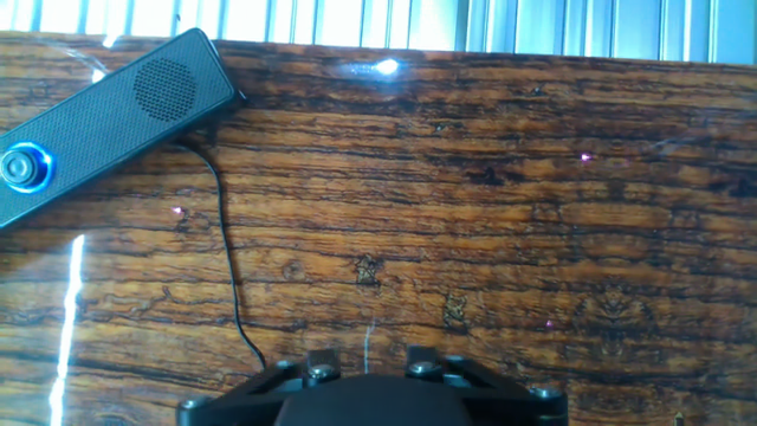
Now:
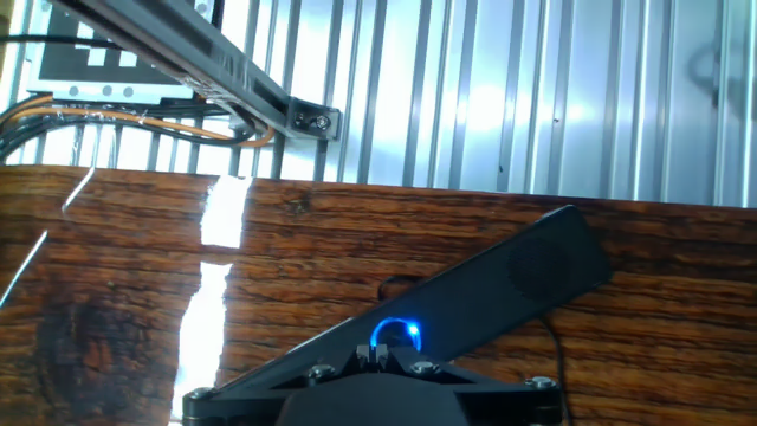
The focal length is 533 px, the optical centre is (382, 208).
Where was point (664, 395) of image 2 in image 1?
[315, 222]
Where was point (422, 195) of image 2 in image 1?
[94, 42]
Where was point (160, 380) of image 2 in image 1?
out of view
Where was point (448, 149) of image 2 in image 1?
[124, 0]
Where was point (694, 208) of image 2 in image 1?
[347, 50]
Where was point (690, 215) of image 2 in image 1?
[342, 56]
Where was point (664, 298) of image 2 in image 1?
[317, 134]
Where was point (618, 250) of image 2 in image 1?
[278, 90]
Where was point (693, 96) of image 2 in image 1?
out of view
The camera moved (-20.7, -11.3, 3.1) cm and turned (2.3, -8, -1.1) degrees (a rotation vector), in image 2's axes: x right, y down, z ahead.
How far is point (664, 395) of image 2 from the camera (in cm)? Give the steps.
Same point in image 1: (315, 222)
Lens distortion: small
With the camera's turn undone = (315, 222) rotated by (-2.3, 8, 1.1) degrees = (389, 243)
Parallax in x = 389 - 664 = -275 px
Pixels from centre = 389 - 382 = 7 px
Depth = (focal length × move right - pixels from centre × move ahead) / parallax = (533 × (-20.7) - 7 × 3.1) / (-275) = (-11033.1 - 21.7) / (-275) = -11054.8 / (-275) = 40.2 cm
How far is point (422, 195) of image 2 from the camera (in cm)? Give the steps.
Same point in image 1: (94, 42)
Lens distortion: small
With the camera's turn undone = (94, 42) rotated by (-2.3, 8, 1.1) degrees = (189, 70)
Parallax in x = 189 - 422 = -233 px
Pixels from centre = 189 - 382 = -193 px
Depth = (focal length × move right - pixels from centre × move ahead) / parallax = (533 × (-20.7) - (-193) × 3.1) / (-233) = (-11033.1 - (-598.3)) / (-233) = -10434.8 / (-233) = 44.8 cm
